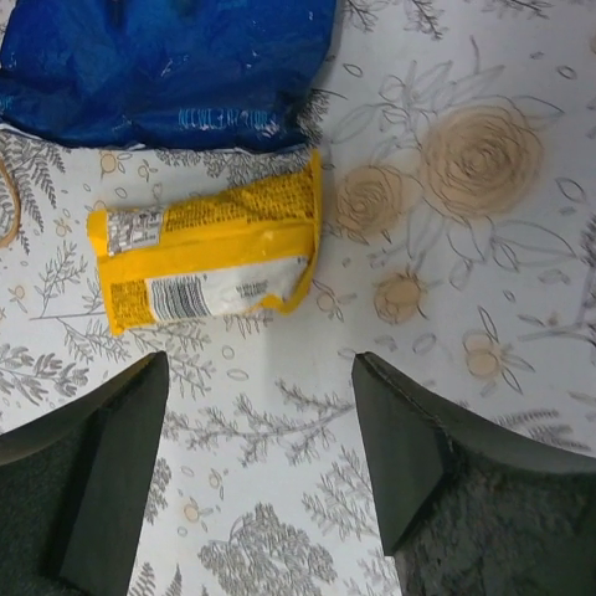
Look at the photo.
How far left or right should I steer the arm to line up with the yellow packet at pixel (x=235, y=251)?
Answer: left by 1.0 cm
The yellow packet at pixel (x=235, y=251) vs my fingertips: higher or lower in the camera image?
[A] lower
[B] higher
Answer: B
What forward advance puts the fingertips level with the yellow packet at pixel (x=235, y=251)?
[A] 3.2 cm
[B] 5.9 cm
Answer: B
